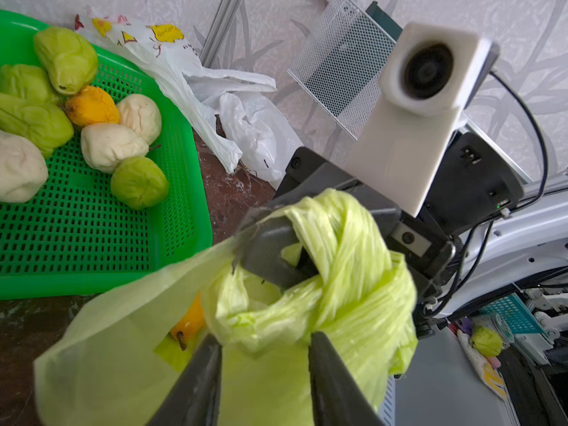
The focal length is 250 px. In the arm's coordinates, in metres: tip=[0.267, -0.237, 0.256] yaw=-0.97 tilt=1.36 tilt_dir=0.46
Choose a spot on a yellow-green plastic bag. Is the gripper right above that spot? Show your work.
Yellow-green plastic bag: pixel (253, 315)
Spot straight below the gripper: (265, 344)
Offset right in the image ≈ -0.012 m
Offset up in the image ≈ 0.003 m
Image right, in the arm's axes = (cos(yaw), sin(yaw)) = (cos(-0.97), sin(-0.97)) = (0.565, -0.825)
Image up, in the arm's axes = (-sin(yaw), cos(yaw)) = (0.825, 0.565)
Move = offset right × image right + offset up × image up = -0.012 × (0.565, -0.825) + 0.003 × (0.825, 0.565) = (-0.004, 0.012) m
New position = tip + move = (0.267, -0.237) + (-0.004, 0.012) = (0.263, -0.225) m
Length of the move = √((-0.004)² + 0.012²) = 0.013 m
Lined up (within 0.02 m)? 0.013 < 0.02, so yes
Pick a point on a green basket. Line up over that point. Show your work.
Green basket: pixel (69, 242)
Spot straight below the gripper: (265, 344)
Offset right in the image ≈ -0.129 m
Offset up in the image ≈ 0.154 m
Image right, in the arm's axes = (cos(yaw), sin(yaw)) = (cos(-0.97), sin(-0.97)) = (0.565, -0.825)
Image up, in the arm's axes = (-sin(yaw), cos(yaw)) = (0.825, 0.565)
Move = offset right × image right + offset up × image up = -0.129 × (0.565, -0.825) + 0.154 × (0.825, 0.565) = (0.054, 0.193) m
New position = tip + move = (0.267, -0.237) + (0.054, 0.193) = (0.321, -0.044) m
Length of the move = √(0.054² + 0.193²) = 0.200 m
Lined up already (within 0.02 m)? 0.200 ≥ 0.02, so no
